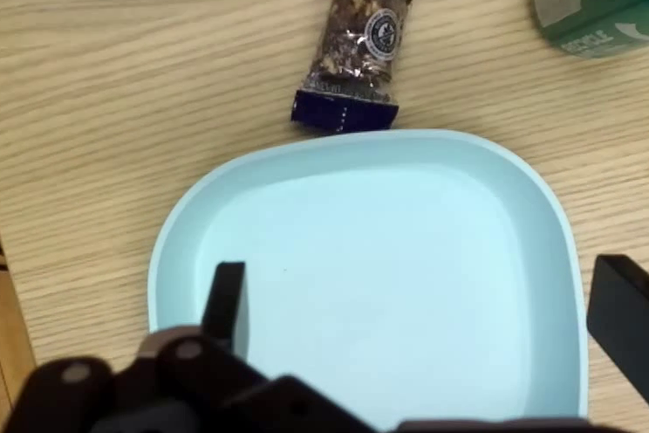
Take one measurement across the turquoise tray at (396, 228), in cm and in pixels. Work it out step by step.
Actual span ≈ 18.6 cm
Opposite edges: (148, 296), (577, 266)
Span in the image = √((577 - 148)² + (296 - 266)²) = 430 px
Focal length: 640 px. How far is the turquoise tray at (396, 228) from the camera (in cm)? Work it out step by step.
Depth = focal length · actual span / span in the image = 640 · 18.6 / 430 = 27.7 cm
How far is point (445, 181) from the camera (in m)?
0.293
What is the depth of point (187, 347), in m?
0.116
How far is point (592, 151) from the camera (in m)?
0.298
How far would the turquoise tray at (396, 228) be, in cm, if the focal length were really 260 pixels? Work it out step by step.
Depth = focal length · actual span / span in the image = 260 · 18.6 / 430 = 11.2 cm
